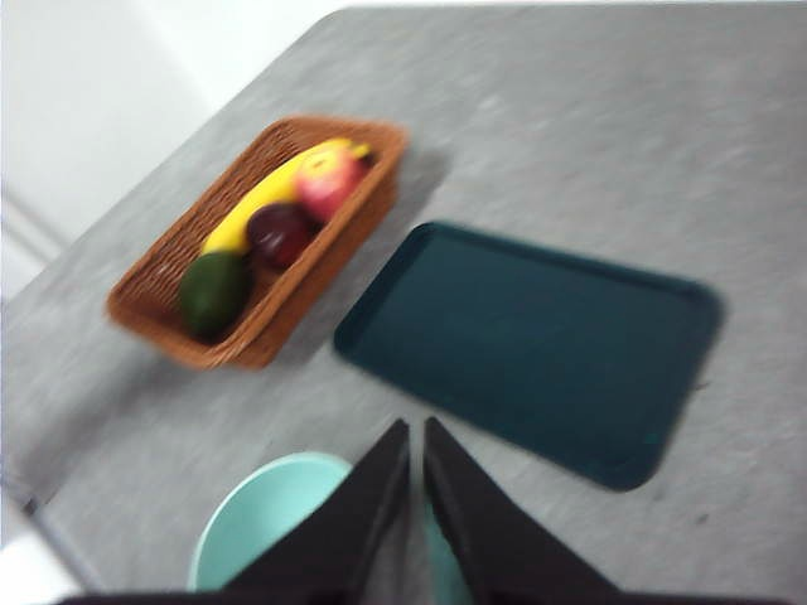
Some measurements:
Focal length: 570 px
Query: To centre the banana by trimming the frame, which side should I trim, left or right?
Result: right
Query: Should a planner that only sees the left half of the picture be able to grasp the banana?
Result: yes
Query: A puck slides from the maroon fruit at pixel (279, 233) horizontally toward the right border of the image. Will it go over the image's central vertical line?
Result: yes
